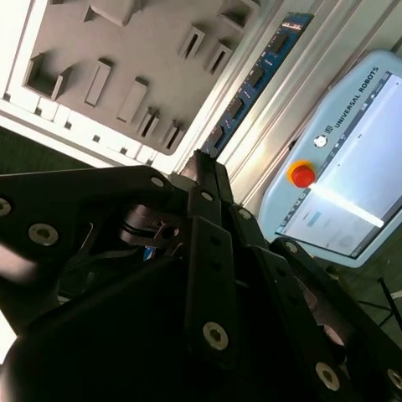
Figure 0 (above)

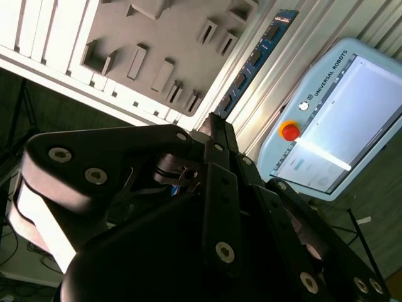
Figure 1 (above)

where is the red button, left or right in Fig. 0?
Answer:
right
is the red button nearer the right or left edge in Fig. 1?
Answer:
right
